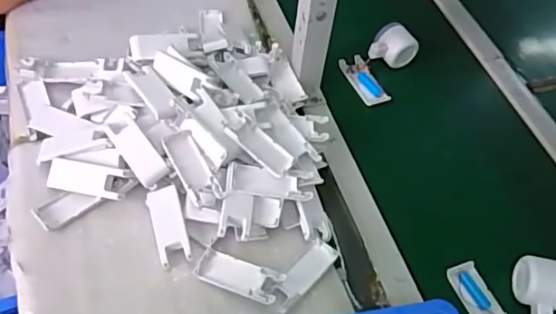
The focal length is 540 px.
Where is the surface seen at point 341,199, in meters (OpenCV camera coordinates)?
(0.084, 0.055, 0.708)

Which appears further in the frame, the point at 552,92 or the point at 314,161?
the point at 552,92

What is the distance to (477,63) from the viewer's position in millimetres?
927

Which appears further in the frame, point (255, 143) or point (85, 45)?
point (85, 45)

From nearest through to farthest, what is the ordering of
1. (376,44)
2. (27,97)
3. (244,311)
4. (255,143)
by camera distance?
(244,311) → (255,143) → (27,97) → (376,44)

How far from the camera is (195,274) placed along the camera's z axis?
24.98 inches

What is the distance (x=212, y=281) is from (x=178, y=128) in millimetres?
198

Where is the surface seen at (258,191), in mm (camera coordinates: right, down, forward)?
(-24, 43, 678)

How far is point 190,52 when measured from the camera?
773 mm

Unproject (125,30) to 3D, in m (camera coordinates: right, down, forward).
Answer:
(-0.248, -0.205, 0.877)

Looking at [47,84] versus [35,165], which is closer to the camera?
[35,165]

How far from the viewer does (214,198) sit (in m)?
0.666

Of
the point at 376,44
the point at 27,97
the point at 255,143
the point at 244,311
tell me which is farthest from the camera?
the point at 376,44

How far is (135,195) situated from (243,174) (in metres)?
0.139

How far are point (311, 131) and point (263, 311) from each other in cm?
25.7

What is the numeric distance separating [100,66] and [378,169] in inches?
16.82

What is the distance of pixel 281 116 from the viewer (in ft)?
2.424

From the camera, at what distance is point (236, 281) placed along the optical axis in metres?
0.626

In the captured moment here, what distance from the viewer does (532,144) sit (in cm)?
83.7

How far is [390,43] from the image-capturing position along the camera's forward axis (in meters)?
0.867

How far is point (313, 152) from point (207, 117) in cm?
14.8

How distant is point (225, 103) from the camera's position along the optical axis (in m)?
0.725

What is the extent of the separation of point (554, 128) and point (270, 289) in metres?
0.556
